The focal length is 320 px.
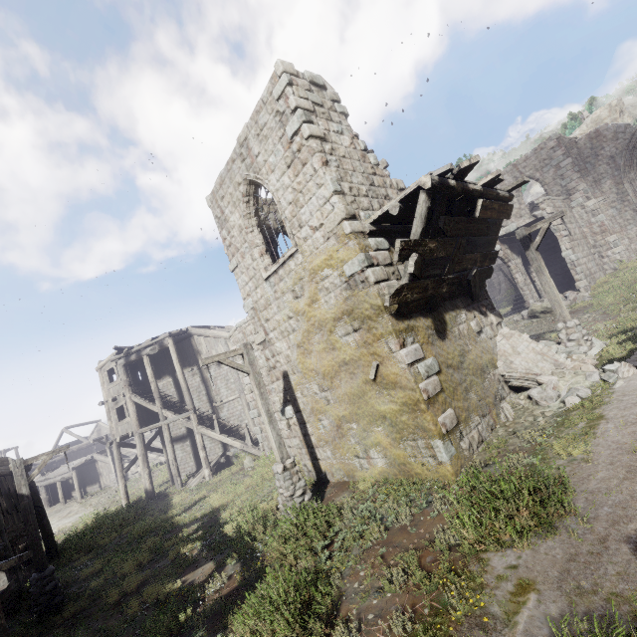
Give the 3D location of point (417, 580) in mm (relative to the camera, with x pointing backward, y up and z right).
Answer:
(-4801, -3953, 1493)

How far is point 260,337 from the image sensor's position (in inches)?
461

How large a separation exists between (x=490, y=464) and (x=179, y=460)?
22.5 m

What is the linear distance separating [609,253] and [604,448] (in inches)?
918

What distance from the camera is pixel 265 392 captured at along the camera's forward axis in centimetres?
931

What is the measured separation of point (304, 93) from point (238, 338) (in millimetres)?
10838

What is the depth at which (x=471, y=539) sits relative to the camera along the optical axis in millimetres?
4965

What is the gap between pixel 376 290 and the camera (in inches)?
299

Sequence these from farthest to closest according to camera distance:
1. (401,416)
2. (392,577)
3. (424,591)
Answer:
(401,416) → (392,577) → (424,591)

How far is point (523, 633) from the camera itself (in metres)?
3.38

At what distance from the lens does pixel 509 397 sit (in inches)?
375

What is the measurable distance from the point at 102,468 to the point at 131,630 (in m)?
30.8

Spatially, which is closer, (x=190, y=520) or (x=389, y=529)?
(x=389, y=529)

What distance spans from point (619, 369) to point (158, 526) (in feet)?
58.9

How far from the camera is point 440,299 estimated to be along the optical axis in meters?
8.77

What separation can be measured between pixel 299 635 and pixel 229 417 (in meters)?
18.7

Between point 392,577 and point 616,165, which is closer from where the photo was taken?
point 392,577

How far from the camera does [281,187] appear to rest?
9.38m

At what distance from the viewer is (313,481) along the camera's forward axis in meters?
10.9

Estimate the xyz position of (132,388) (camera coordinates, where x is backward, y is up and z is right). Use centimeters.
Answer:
(-2272, -501, -1324)

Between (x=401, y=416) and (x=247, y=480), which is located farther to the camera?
(x=247, y=480)

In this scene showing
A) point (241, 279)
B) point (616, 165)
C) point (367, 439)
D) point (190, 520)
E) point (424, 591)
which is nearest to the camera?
point (424, 591)

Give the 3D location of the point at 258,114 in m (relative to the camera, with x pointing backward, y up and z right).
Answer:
(-9.55, 6.11, -1.81)
